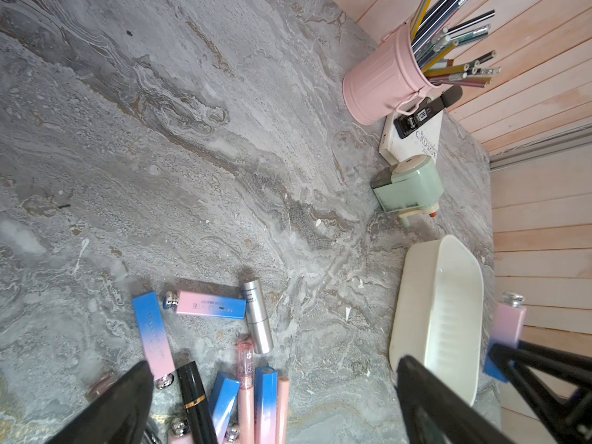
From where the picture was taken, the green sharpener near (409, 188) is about 15.0 in away.
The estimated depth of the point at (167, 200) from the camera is 9.4 in.
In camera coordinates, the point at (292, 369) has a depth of 11.8 in.
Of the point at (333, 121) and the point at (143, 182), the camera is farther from the point at (333, 121).
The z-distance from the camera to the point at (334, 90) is 16.0 in.
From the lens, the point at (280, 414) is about 10.5 in away.
